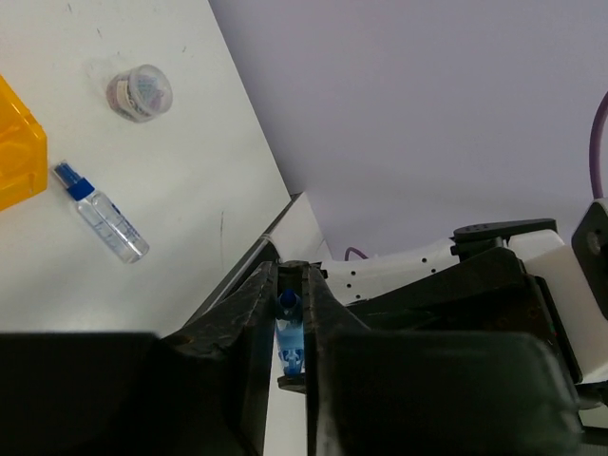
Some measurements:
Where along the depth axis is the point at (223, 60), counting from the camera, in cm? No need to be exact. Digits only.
67

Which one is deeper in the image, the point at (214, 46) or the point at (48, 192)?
point at (214, 46)

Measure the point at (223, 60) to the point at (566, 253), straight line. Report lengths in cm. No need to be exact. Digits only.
65

